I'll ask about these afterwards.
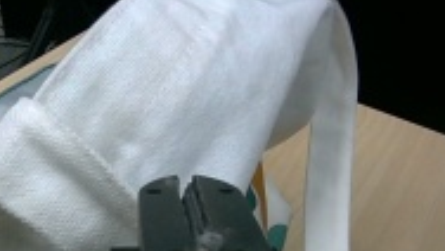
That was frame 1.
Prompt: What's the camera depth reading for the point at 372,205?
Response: About 49.2 cm from the camera.

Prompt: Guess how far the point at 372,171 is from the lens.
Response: Around 52.9 cm.

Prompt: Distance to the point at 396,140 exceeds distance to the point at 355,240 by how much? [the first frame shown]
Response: It's 11.7 cm farther away.

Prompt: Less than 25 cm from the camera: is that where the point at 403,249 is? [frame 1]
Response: no

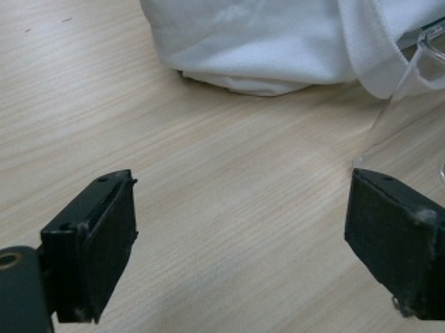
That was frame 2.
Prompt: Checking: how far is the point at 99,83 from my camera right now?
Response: The point at 99,83 sits about 21.1 cm away.

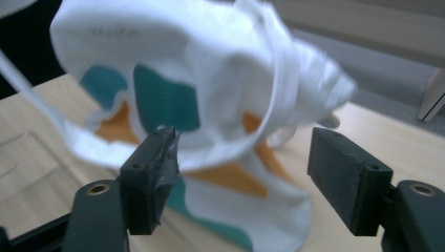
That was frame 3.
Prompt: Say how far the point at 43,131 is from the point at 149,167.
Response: About 44.3 cm apart.

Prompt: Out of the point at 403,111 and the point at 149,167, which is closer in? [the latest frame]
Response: The point at 149,167 is nearer the lens.

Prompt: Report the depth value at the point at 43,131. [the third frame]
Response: I'd say 40.0 cm.

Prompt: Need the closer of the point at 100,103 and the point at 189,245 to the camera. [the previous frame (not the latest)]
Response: the point at 189,245

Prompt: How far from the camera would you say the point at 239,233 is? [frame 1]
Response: Around 8.9 cm.

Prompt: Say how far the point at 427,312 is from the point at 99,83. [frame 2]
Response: 21.4 cm

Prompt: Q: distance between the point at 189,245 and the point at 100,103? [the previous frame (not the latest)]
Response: I get 11.5 cm.

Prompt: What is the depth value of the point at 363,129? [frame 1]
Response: That's 57.6 cm.

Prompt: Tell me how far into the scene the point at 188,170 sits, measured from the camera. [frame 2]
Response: Looks like 17.0 cm.

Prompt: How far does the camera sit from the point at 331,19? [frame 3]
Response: Close to 129.5 cm.

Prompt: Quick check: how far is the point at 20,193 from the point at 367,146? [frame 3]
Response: Straight line: 52.7 cm.

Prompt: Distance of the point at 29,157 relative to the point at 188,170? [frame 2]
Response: About 9.1 cm, straight-line.

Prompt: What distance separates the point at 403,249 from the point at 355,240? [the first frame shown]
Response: Roughly 3.9 cm.

